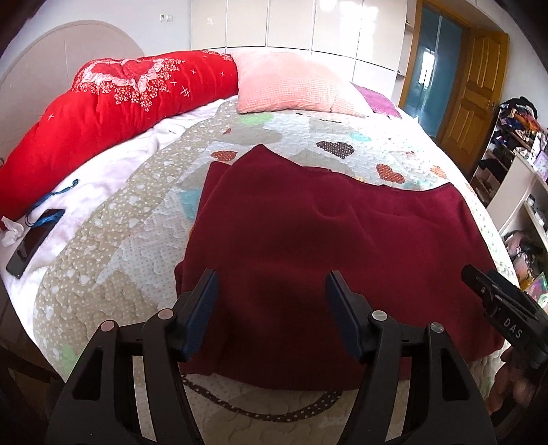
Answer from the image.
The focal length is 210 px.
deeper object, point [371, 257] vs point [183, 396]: Point [371, 257].
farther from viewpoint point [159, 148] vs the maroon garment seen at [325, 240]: Point [159, 148].
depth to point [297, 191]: 19.9 cm.
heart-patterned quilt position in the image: [137, 219]
